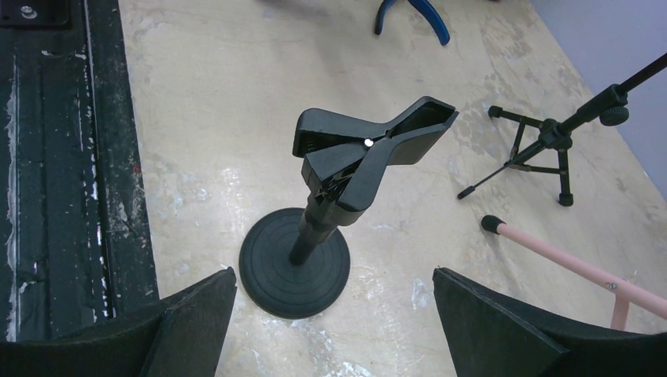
If the gripper shifted slightly left, as seen from its camera, would its distance to the pink rack leg at [626, 290] become larger or smaller?
Answer: Larger
In the camera's view, would moving the gripper a little to the right bring it sideways nearer to the pink rack leg at [626, 290]?
Answer: Yes
